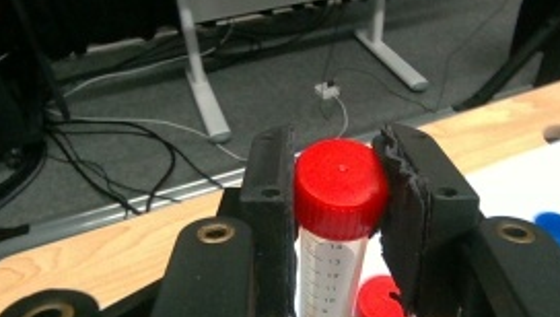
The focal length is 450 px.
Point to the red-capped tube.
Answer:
(336, 241)

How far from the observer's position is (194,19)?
159.0 cm

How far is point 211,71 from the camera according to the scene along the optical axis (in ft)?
5.846

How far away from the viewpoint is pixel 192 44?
1560mm

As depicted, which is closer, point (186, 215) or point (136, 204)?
point (186, 215)

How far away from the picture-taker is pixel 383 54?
1.733m

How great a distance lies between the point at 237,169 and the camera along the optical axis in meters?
1.335

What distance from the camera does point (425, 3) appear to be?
7.153ft

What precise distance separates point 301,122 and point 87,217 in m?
0.704

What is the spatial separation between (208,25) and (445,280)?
2048 millimetres

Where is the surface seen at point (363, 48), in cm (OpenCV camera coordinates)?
(35.1, -46.3, 185.0)

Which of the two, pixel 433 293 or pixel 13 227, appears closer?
pixel 433 293

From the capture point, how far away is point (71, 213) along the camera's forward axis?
124.2 cm

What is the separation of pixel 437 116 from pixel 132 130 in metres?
1.024

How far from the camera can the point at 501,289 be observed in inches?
2.38

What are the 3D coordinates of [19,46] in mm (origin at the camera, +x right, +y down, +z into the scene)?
(-795, -344, 1375)

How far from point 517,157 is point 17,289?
17.12 inches

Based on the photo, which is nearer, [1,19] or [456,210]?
[456,210]
